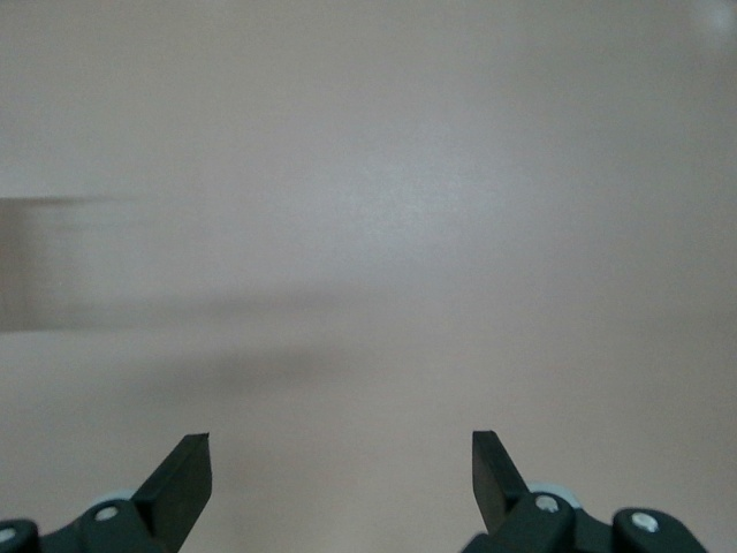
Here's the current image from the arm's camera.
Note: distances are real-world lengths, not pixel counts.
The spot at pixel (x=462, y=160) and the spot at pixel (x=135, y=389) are 54.1 centimetres apart.
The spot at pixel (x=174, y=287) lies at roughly 59.3 centimetres from the camera.
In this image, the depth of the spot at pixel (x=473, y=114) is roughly 59.8 centimetres.
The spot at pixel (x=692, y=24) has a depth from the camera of 60.5 centimetres.
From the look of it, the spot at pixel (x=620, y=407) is 64.2 centimetres from the camera.
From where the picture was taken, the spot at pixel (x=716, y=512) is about 66.3 centimetres away.
